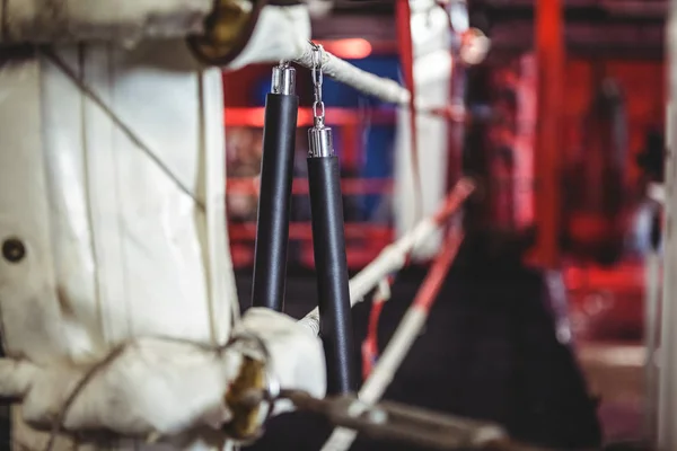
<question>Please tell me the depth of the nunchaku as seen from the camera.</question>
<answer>Approx. 126.3 centimeters.</answer>
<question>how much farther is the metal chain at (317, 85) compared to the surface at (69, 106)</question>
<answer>Approx. 19.6 centimeters.</answer>
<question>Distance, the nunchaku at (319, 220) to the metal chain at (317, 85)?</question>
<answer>Approx. 14.8 centimeters.</answer>
